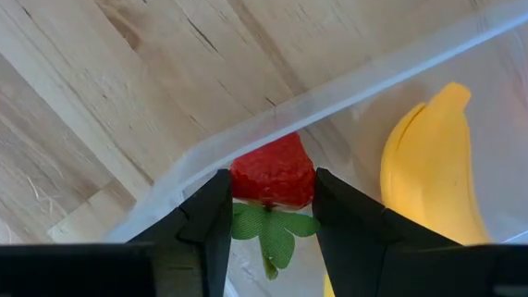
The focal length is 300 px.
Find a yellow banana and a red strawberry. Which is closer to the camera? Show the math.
Yellow banana: pixel (435, 169), depth ~ 13.1 cm
Red strawberry: pixel (274, 172), depth ~ 9.7 cm
Depths: 9.7 < 13.1
Closer: red strawberry
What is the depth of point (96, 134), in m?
0.13
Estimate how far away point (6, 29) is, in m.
0.12
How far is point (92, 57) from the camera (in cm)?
12.1
